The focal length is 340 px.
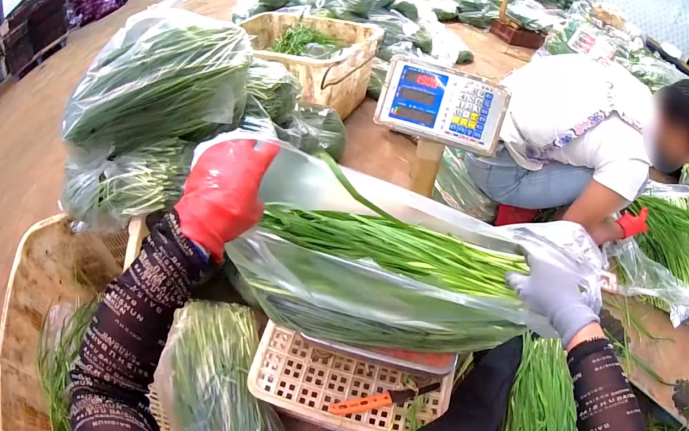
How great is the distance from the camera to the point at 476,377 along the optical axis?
59.8cm

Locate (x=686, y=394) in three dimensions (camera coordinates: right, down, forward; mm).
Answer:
(968, 502, 486)

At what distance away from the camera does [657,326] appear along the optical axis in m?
0.629

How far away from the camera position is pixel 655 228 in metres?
0.683

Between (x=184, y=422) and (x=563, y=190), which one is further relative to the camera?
(x=563, y=190)

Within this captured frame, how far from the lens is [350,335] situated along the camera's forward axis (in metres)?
0.532

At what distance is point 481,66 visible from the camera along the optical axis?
1.749m

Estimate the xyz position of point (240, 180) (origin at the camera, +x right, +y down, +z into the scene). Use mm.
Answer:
(-103, -35, 321)

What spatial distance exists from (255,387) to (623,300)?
0.978 metres

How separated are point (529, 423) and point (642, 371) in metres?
0.405

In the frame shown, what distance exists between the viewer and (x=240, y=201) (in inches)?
12.37

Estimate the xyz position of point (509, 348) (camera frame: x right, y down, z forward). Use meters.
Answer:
(0.353, 0.289, 0.633)

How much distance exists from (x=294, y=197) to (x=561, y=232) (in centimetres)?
68.3

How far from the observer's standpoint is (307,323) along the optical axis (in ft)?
1.775

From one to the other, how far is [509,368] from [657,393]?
20.39 inches

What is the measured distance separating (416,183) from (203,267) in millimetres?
568

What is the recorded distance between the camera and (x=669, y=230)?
64.9cm

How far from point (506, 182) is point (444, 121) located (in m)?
0.324

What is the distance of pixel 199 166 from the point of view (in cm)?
33.0
